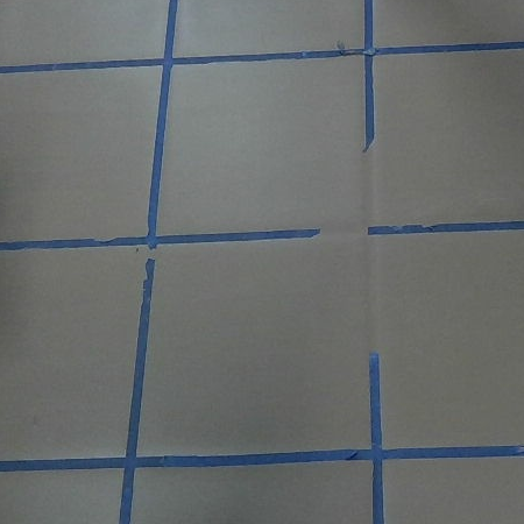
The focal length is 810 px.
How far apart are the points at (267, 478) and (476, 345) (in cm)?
24.7
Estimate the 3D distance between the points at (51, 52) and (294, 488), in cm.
61.6
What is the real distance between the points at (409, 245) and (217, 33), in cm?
37.2
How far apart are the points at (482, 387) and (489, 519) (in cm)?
12.6
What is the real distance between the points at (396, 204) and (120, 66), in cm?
38.8
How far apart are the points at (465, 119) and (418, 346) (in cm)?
27.9
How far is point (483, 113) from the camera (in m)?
0.939
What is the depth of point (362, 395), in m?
0.807
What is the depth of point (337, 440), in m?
0.794
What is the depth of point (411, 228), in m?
0.881
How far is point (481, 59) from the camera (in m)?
0.968
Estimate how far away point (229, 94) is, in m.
0.970
